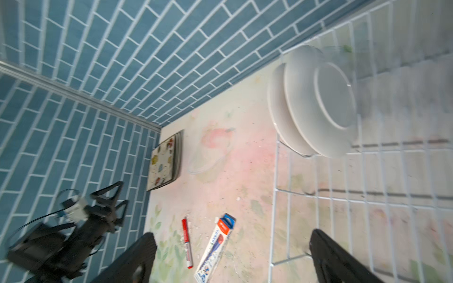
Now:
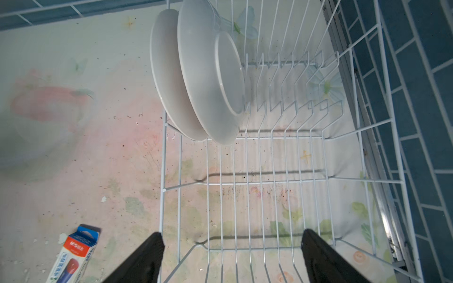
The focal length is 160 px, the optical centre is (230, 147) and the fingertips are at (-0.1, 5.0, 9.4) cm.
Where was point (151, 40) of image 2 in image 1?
[269, 86]
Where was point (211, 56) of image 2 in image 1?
[309, 86]
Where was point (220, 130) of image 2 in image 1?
[326, 144]
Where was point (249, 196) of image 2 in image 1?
[370, 219]
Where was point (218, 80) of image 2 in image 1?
[319, 103]
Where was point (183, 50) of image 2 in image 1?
[287, 88]
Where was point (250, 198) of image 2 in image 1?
[371, 221]
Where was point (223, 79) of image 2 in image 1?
[323, 100]
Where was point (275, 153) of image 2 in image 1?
[412, 171]
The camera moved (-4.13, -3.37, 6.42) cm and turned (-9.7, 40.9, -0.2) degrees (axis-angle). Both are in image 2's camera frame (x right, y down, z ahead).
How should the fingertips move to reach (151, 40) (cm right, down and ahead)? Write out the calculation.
Match in image 1: (269, 86)
Lens distortion: small
Without the rotation = (269, 86) rotated by (9.7, -40.9, 0.2) degrees = (146, 44)
Disparity in x = 146 − 151 = -5 px, too small to triangulate
Depth by eye ≈ 18.9 cm
Right of the camera ≈ -9.3 cm
Down from the camera ≈ -11.9 cm
From the fingertips = (right, down, depth) − fingertips = (-9.3, -11.9, 18.9) − (-0.1, 5.0, 9.4) = (-9.2, -16.9, 9.5) cm
Between the fingers? no
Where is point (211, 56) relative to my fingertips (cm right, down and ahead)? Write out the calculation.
Match in image 1: (309, 86)
Lens distortion: small
Without the rotation = (309, 86) rotated by (9.7, -40.9, 0.2) degrees = (190, 58)
Disparity in x = 190 − 211 = -21 px
Pixels from centre = 190 − 230 = -40 px
Depth = (focal length × move right − pixels from centre × move ahead) / disparity = (160 × (-4.13) − (-40) × 6.42) / (-21) = (-660.8 − (-256.8)) / (-21) = -404 / (-21) = 19.2 cm
Right of the camera ≈ -2.3 cm
Down from the camera ≈ -10.3 cm
From the fingertips = (right, down, depth) − fingertips = (-2.3, -10.3, 19.2) − (-0.1, 5.0, 9.4) = (-2.2, -15.3, 9.8) cm
Between the fingers? no
